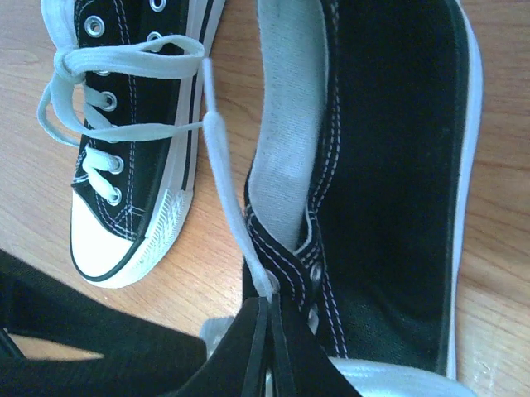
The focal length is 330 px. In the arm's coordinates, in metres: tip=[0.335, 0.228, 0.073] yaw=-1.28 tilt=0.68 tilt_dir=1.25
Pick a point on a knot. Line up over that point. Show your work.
Knot: pixel (63, 70)
Where the gripper would land: (309, 287)
Gap right in the picture ≈ -0.110 m
Gap up in the picture ≈ 0.088 m
Picture right, in the arm's axes = (cos(yaw), sin(yaw)) = (cos(-1.28), sin(-1.28)) = (0.287, -0.958)
Picture up, in the arm's axes = (-sin(yaw), cos(yaw)) = (0.958, 0.287)
Move = gap right × picture right + gap up × picture up = -0.110 × (0.287, -0.958) + 0.088 × (0.958, 0.287) = (0.053, 0.131) m
New position = tip + move = (0.335, 0.228) + (0.053, 0.131) = (0.388, 0.359) m
Distance to move = √(0.053² + 0.131²) = 0.141 m
Lined up to begin with (within 0.02 m)? 0.141 ≥ 0.02, so no
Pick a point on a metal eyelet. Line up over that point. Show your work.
Metal eyelet: pixel (94, 25)
Where the gripper would land: (309, 287)
Gap right in the picture ≈ -0.108 m
Gap up in the picture ≈ 0.113 m
Picture right, in the arm's axes = (cos(yaw), sin(yaw)) = (cos(-1.28), sin(-1.28)) = (0.287, -0.958)
Picture up, in the arm's axes = (-sin(yaw), cos(yaw)) = (0.958, 0.287)
Move = gap right × picture right + gap up × picture up = -0.108 × (0.287, -0.958) + 0.113 × (0.958, 0.287) = (0.077, 0.136) m
New position = tip + move = (0.335, 0.228) + (0.077, 0.136) = (0.412, 0.364) m
Distance to move = √(0.077² + 0.136²) = 0.156 m
Lined up to begin with (within 0.02 m)? 0.156 ≥ 0.02, so no
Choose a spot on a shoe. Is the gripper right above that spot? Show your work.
Shoe: pixel (135, 53)
Where the gripper would land: (309, 287)
Gap right in the picture ≈ -0.067 m
Gap up in the picture ≈ 0.089 m
Picture right, in the arm's axes = (cos(yaw), sin(yaw)) = (cos(-1.28), sin(-1.28)) = (0.287, -0.958)
Picture up, in the arm's axes = (-sin(yaw), cos(yaw)) = (0.958, 0.287)
Move = gap right × picture right + gap up × picture up = -0.067 × (0.287, -0.958) + 0.089 × (0.958, 0.287) = (0.066, 0.090) m
New position = tip + move = (0.335, 0.228) + (0.066, 0.090) = (0.401, 0.318) m
Distance to move = √(0.066² + 0.090²) = 0.112 m
Lined up (within 0.02 m)? 0.112 ≥ 0.02, so no
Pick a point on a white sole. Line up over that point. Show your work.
White sole: pixel (174, 198)
Where the gripper would land: (309, 287)
Gap right in the picture ≈ -0.093 m
Gap up in the picture ≈ 0.027 m
Picture right, in the arm's axes = (cos(yaw), sin(yaw)) = (cos(-1.28), sin(-1.28)) = (0.287, -0.958)
Picture up, in the arm's axes = (-sin(yaw), cos(yaw)) = (0.958, 0.287)
Move = gap right × picture right + gap up × picture up = -0.093 × (0.287, -0.958) + 0.027 × (0.958, 0.287) = (-0.001, 0.097) m
New position = tip + move = (0.335, 0.228) + (-0.001, 0.097) = (0.334, 0.325) m
Distance to move = √((-0.001)² + 0.097²) = 0.097 m
Lined up to begin with (within 0.02 m)? 0.097 ≥ 0.02, so no
